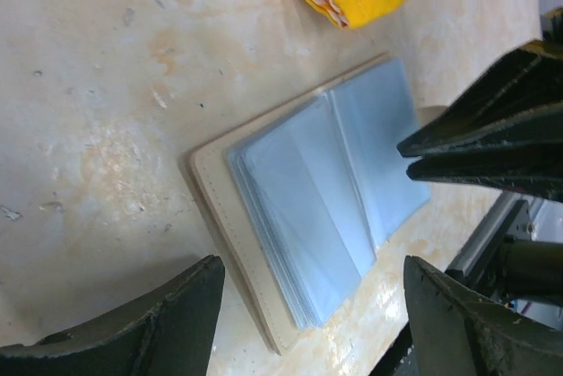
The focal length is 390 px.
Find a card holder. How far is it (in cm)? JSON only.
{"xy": [320, 197], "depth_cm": 18.9}
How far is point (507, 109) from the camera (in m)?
0.19
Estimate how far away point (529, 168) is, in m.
0.18
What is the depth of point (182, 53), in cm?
14.0
